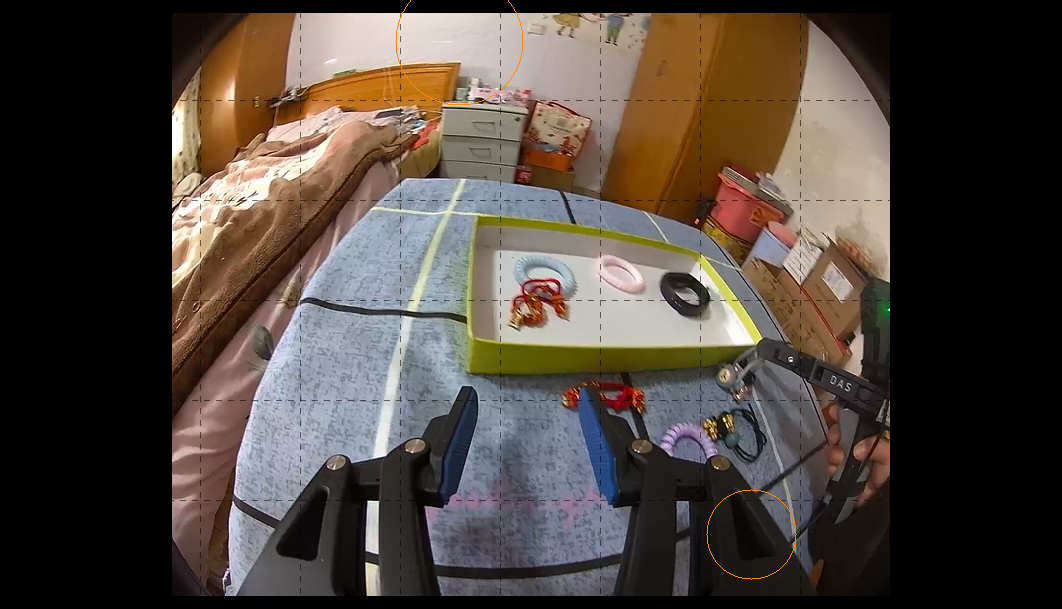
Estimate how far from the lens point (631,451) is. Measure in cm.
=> 7.4 centimetres
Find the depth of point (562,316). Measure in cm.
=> 21.3 centimetres
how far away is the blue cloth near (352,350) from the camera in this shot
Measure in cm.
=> 15.5 centimetres
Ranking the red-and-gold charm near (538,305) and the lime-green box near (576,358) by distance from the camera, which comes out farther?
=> the red-and-gold charm
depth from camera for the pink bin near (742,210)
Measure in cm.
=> 77.5 centimetres
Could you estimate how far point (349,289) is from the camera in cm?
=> 19.1 centimetres
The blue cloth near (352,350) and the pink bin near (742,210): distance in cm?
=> 123.5 centimetres
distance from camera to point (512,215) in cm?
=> 32.3 centimetres
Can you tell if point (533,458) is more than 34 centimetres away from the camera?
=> no
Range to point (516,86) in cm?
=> 119.8 centimetres
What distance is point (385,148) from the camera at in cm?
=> 82.1 centimetres
